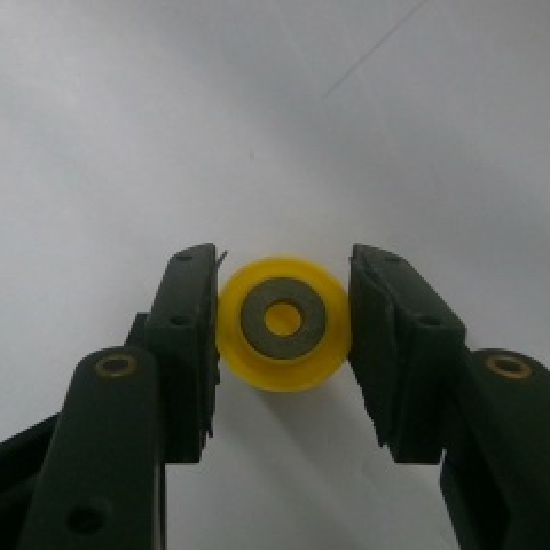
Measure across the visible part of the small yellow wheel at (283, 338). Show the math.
Physical size ~ 2.4 cm
Edges: (283, 257), (283, 390)
Size in pixels = 390 - 257 = 133 px
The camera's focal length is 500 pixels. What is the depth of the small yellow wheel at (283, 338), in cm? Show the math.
Distance from the camera = focal length * physical size / size in pixels = 500 * 2.4 / 133 = 9.0 cm
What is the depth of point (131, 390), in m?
0.065
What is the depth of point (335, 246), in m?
0.140
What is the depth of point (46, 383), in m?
0.134
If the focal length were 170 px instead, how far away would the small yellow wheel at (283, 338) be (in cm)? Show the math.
Distance from the camera = focal length * physical size / size in pixels = 170 * 2.4 / 133 = 3.1 cm
